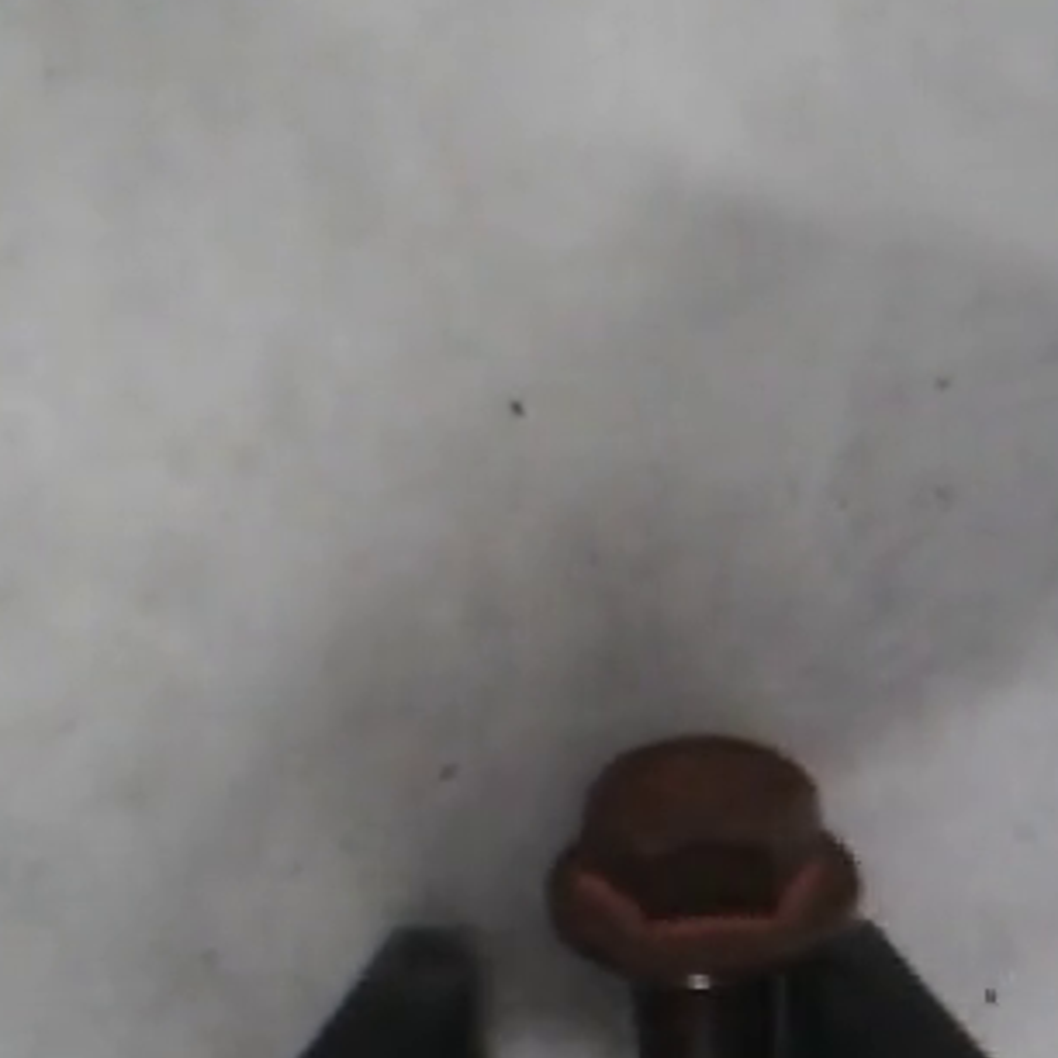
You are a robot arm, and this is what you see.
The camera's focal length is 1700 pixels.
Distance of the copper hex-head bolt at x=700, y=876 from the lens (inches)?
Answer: 4.4 in
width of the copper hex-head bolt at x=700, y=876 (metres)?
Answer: 0.020 m
